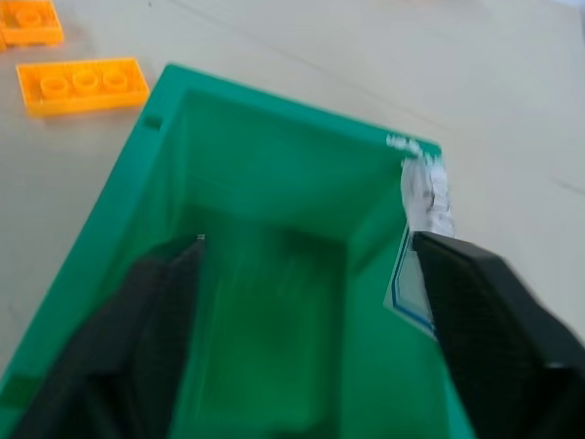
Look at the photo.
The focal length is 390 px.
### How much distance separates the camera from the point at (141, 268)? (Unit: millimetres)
73

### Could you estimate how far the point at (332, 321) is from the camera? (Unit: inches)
7.6

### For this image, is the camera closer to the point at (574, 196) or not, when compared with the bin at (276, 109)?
No

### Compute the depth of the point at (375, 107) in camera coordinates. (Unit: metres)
0.300

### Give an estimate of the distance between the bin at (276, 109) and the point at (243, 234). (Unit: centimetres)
7.5

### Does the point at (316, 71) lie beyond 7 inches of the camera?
Yes

